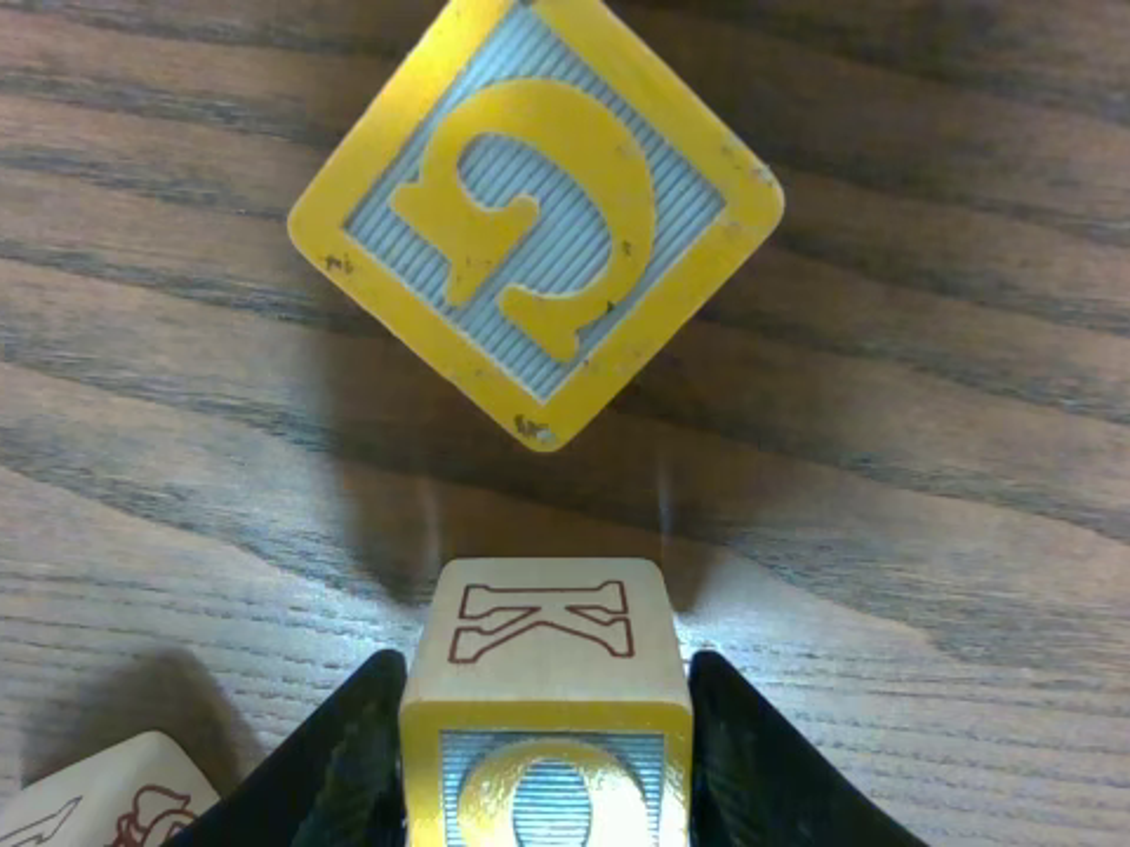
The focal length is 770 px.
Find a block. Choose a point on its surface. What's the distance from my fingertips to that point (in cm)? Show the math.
Where the fingertips would meet: at (530, 694), depth: about 9.5 cm
Block: at (544, 702), depth: about 7.5 cm
Ahead = object depth - fingertip depth = 7.5 - 9.5 = -2.0 cm
Right of the fingertips: about 0.2 cm
Down from the fingertips: about -0.7 cm
Total distance = sqrt(ahead^2 + right^2 + down^2) = sqrt((-2.0)^2 + 0.2^2 + (-0.7)^2) = 2.1 cm
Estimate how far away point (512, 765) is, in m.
0.076
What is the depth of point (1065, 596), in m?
0.103
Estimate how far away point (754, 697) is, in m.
0.080
